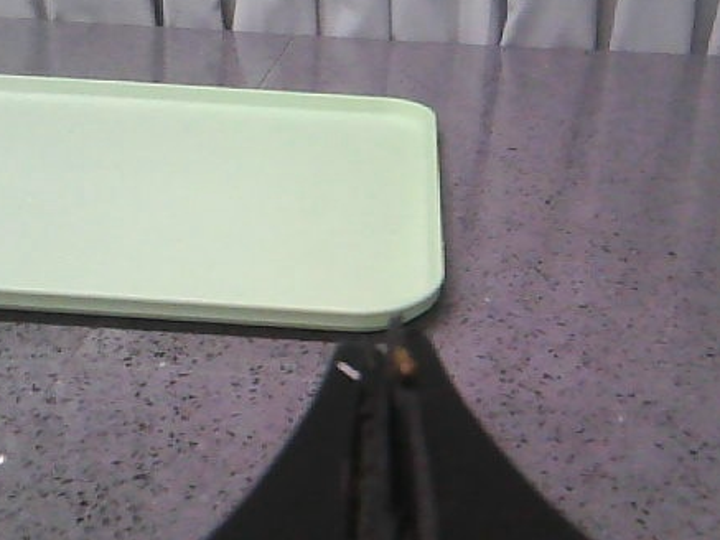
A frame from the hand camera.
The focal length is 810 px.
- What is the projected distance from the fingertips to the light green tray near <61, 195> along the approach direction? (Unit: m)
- 0.275m
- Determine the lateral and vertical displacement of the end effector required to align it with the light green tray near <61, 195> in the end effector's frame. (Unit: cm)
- 15.7cm left, then 7.7cm down
